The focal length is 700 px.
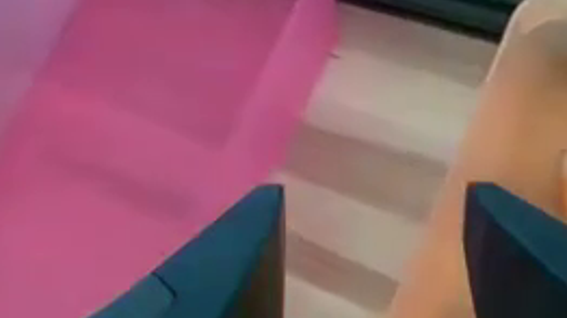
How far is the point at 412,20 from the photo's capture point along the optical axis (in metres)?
0.355

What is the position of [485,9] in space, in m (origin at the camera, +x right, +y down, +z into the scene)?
(0.098, -0.072, 0.330)

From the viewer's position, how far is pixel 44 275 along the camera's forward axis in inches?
14.80

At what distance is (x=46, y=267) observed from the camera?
0.377 meters

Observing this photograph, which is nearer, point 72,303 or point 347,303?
point 347,303

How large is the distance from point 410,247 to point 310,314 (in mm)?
55

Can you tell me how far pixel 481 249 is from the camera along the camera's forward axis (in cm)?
9.7

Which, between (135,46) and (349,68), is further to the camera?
(135,46)

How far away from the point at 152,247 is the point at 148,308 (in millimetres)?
299

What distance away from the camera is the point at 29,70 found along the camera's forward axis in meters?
0.418

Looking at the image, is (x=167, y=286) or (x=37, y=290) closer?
(x=167, y=286)

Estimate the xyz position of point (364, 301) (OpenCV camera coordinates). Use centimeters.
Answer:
(3.7, 6.3, 32.2)

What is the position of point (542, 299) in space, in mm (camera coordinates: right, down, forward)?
(29, 16, 79)

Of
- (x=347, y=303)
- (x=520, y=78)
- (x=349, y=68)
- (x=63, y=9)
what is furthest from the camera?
(x=63, y=9)

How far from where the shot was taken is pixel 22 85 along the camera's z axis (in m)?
0.418

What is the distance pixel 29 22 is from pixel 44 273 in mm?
144

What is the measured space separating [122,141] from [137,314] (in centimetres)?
32.9

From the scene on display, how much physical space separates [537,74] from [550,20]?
0.141 ft

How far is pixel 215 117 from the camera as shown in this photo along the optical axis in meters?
0.374

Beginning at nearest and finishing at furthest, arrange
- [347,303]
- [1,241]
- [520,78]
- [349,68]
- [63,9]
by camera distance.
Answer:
[520,78], [347,303], [349,68], [1,241], [63,9]

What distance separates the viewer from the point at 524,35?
10.96 inches

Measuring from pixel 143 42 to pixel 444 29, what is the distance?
0.171 metres

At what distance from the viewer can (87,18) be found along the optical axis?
42.1 cm
